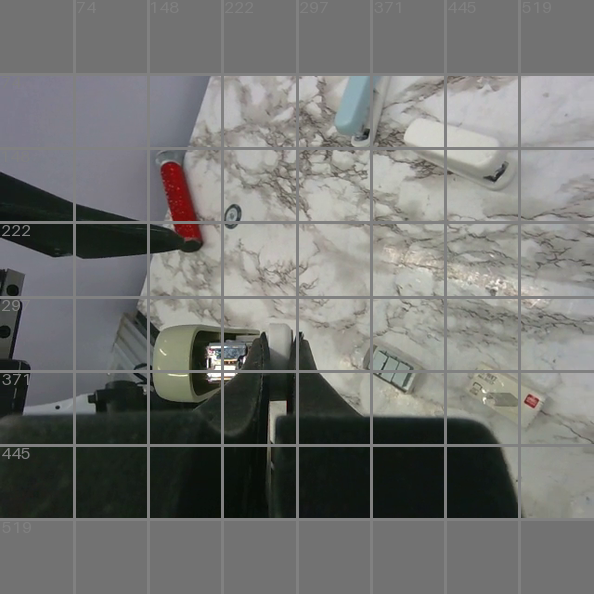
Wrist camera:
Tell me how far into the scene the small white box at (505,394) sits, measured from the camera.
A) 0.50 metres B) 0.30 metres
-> B)
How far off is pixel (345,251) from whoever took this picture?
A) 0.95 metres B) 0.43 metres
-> B)
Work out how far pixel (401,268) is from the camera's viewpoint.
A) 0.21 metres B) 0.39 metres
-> B)
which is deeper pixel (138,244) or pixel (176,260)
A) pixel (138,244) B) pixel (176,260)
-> B)
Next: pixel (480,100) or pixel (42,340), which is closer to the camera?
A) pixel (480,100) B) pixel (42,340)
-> A)
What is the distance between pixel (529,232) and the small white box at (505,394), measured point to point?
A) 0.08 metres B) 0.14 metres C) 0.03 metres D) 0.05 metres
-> B)
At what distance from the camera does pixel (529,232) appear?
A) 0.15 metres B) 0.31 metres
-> B)
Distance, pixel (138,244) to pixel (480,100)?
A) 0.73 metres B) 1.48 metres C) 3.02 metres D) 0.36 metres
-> D)
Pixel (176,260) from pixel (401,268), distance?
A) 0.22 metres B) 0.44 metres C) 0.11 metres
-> B)
